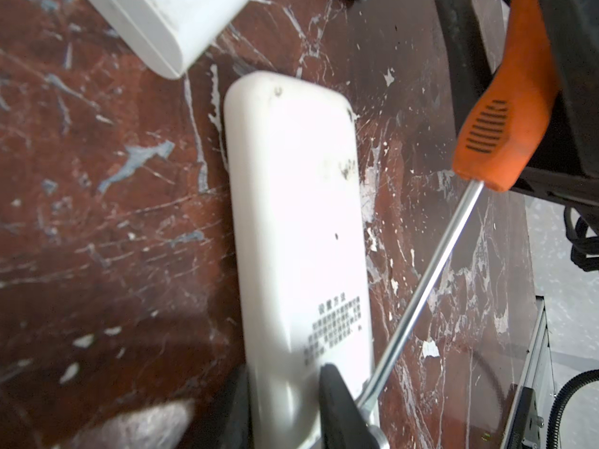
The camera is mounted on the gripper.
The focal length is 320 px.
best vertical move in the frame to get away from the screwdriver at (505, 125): down
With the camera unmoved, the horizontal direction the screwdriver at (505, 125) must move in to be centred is left.
